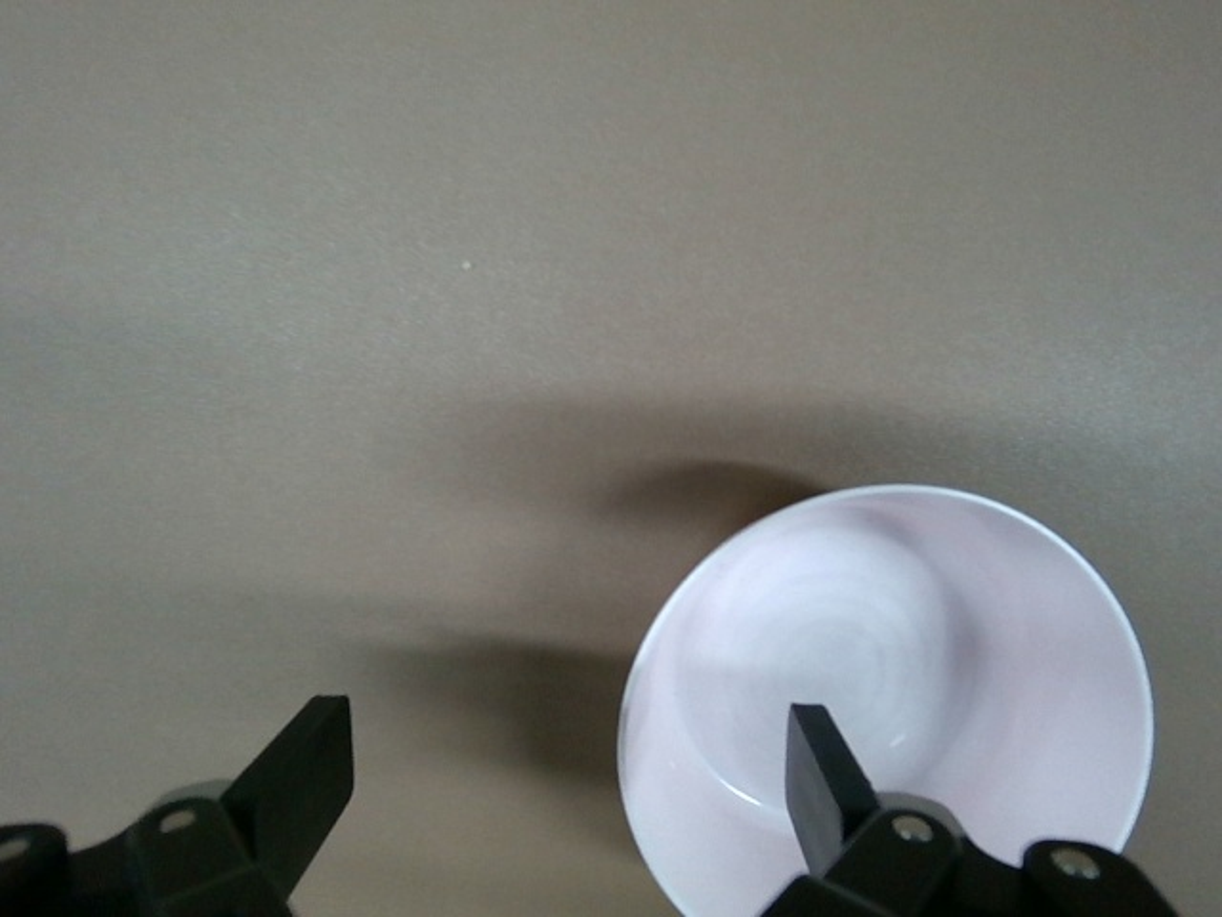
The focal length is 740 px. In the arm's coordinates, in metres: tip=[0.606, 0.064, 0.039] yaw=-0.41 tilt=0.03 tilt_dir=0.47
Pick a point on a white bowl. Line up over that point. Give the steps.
White bowl: pixel (969, 654)
Where the gripper would land: (577, 679)
Offset right in the image ≈ 0.106 m
Offset up in the image ≈ 0.008 m
Image right, in the arm's axes = (cos(yaw), sin(yaw)) = (cos(-0.41), sin(-0.41)) = (0.917, -0.399)
Image up, in the arm's axes = (-sin(yaw), cos(yaw)) = (0.399, 0.917)
Move = offset right × image right + offset up × image up = 0.106 × (0.917, -0.399) + 0.008 × (0.399, 0.917) = (0.100, -0.035) m
Target = tip + move = (0.606, 0.064) + (0.100, -0.035) = (0.706, 0.029) m
Distance to move = √(0.100² + (-0.035)²) = 0.106 m
Lined up before moving (within 0.02 m)? 0.106 ≥ 0.02, so no
